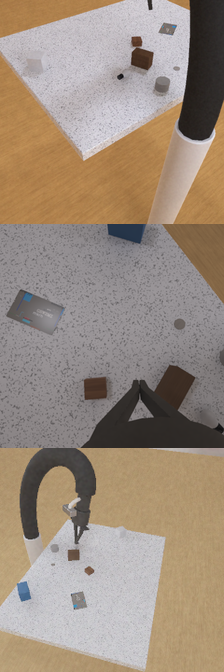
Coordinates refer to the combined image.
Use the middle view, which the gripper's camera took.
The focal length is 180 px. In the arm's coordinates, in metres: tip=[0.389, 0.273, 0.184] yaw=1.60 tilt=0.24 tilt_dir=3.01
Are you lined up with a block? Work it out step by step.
Block: at (95, 388)
Going straight down, the gripper lands at: (130, 372)
Offset right in the image ≈ -0.057 m
Offset up in the image ≈ -0.024 m
Image right, in the arm's axes = (cos(yaw), sin(yaw)) = (cos(1.60), sin(1.60)) = (-0.029, 1.000)
Image up, in the arm's axes = (-sin(yaw), cos(yaw)) = (-1.000, -0.029)
Move = offset right * image right + offset up * image up = -0.057 * (-0.029, 1.000) + (-0.024) * (-1.000, -0.029) = (0.026, -0.056) m
Target = tip + move = (0.389, 0.273) + (0.026, -0.056) = (0.415, 0.217) m
Distance to move = sqrt(0.026^2 + (-0.056)^2) = 0.062 m
Lined up (within 0.02 m)? 0.062 >= 0.02, so no
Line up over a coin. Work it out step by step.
Coin: at (179, 324)
Going straight down, the gripper lands at: (130, 372)
Offset right in the image ≈ 0.088 m
Offset up in the image ≈ 0.085 m
Image right, in the arm's axes = (cos(yaw), sin(yaw)) = (cos(1.60), sin(1.60)) = (-0.029, 1.000)
Image up, in the arm's axes = (-sin(yaw), cos(yaw)) = (-1.000, -0.029)
Move = offset right * image right + offset up * image up = 0.088 * (-0.029, 1.000) + 0.085 * (-1.000, -0.029) = (-0.088, 0.086) m
Target = tip + move = (0.389, 0.273) + (-0.088, 0.086) = (0.301, 0.359) m
Distance to move = sqrt((-0.088)^2 + 0.086^2) = 0.123 m
Lined up before the move (within 0.02 m)? 0.123 >= 0.02, so no
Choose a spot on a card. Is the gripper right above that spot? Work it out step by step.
Card: at (35, 311)
Going straight down, the gripper lands at: (130, 372)
Offset right in the image ≈ -0.167 m
Offset up in the image ≈ 0.103 m
Image right, in the arm's axes = (cos(yaw), sin(yaw)) = (cos(1.60), sin(1.60)) = (-0.029, 1.000)
Image up, in the arm's axes = (-sin(yaw), cos(yaw)) = (-1.000, -0.029)
Move = offset right * image right + offset up * image up = -0.167 * (-0.029, 1.000) + 0.103 * (-1.000, -0.029) = (-0.098, -0.170) m
Target = tip + move = (0.389, 0.273) + (-0.098, -0.170) = (0.291, 0.103) m
Distance to move = sqrt((-0.098)^2 + (-0.170)^2) = 0.196 m
Lined up (within 0.02 m)? 0.196 >= 0.02, so no
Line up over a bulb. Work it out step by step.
Bulb: at (211, 420)
Going straight down, the gripper lands at: (130, 372)
Offset right in the image ≈ 0.126 m
Offset up in the image ≈ -0.073 m
Image right, in the arm's axes = (cos(yaw), sin(yaw)) = (cos(1.60), sin(1.60)) = (-0.029, 1.000)
Image up, in the arm's axes = (-sin(yaw), cos(yaw)) = (-1.000, -0.029)
Move = offset right * image right + offset up * image up = 0.126 * (-0.029, 1.000) + (-0.073) * (-1.000, -0.029) = (0.069, 0.128) m
Target = tip + move = (0.389, 0.273) + (0.069, 0.128) = (0.458, 0.401) m
Distance to move = sqrt(0.069^2 + 0.128^2) = 0.145 m
Lined up before the move (within 0.02 m)? 0.145 >= 0.02, so no
